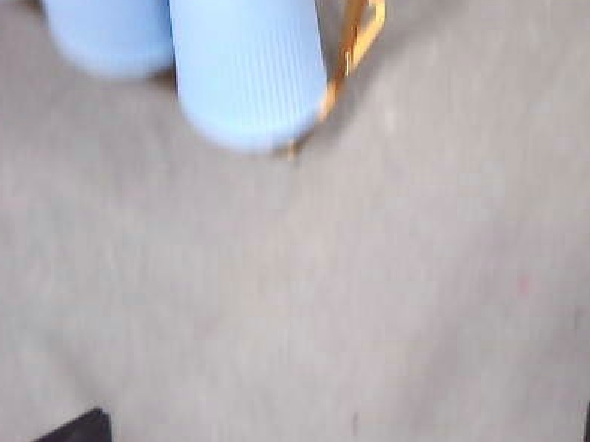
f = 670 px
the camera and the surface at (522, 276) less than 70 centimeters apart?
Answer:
yes
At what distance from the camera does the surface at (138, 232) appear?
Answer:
39.9 centimeters
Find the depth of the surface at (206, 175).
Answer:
41.3 centimeters
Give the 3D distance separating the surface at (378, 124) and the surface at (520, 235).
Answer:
11.3 centimeters
